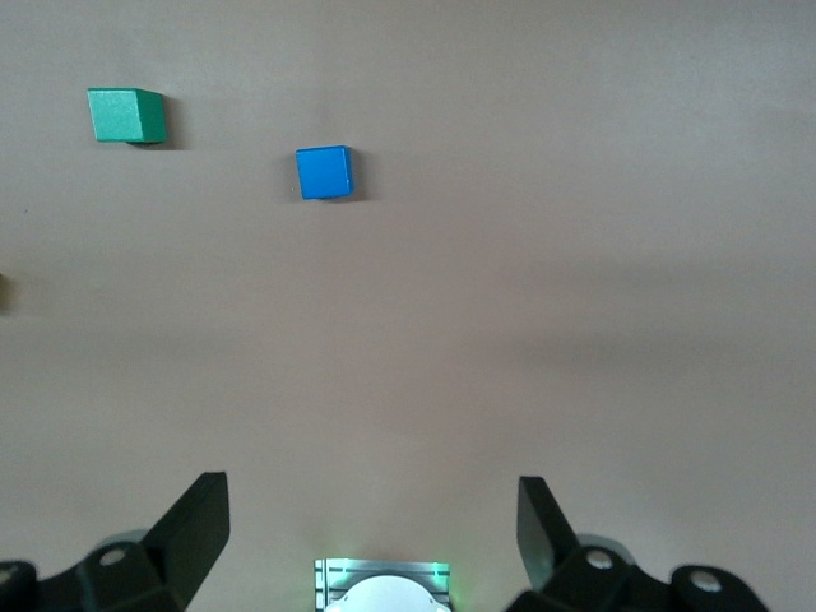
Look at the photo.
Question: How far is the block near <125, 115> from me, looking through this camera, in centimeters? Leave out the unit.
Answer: 48.0

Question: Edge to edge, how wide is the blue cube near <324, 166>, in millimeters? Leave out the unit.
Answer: 52

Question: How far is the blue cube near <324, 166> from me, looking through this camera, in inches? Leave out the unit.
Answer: 19.7

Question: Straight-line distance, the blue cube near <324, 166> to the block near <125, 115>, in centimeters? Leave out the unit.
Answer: 19.9

